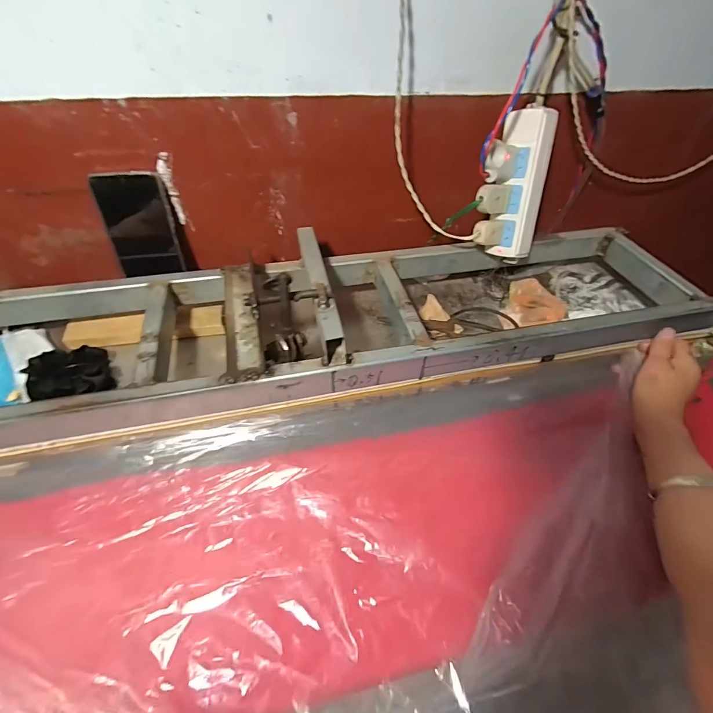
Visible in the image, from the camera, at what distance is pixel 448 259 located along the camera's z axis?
1.800 ft

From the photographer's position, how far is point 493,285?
24.27 inches

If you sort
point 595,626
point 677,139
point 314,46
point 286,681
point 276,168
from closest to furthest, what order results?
point 286,681 → point 595,626 → point 314,46 → point 276,168 → point 677,139

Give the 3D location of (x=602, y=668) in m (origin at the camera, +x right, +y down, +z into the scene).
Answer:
(0.205, 0.260, 0.312)

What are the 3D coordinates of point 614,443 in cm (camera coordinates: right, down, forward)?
(29.2, 9.9, 42.6)

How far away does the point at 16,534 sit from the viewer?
33.9 cm

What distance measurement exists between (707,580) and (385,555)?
24.3 cm

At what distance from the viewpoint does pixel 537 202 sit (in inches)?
18.90

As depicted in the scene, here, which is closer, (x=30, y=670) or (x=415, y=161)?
(x=30, y=670)

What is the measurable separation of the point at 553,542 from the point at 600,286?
1.519ft

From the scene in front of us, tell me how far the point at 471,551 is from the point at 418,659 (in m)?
0.093

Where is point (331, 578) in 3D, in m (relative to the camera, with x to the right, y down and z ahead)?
(-0.021, 0.186, 0.315)

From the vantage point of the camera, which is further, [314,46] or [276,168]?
[276,168]

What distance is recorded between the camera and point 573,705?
0.295 meters

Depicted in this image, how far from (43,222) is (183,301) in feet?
0.620

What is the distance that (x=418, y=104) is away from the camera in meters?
0.458

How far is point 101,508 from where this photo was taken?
0.358 m

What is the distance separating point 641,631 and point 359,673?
25.2 centimetres

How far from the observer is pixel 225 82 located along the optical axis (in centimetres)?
39.7

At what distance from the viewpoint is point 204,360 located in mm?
499

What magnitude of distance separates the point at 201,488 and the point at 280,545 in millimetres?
103

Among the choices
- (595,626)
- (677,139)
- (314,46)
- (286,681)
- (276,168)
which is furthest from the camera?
(677,139)

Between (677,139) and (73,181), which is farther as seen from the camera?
(677,139)
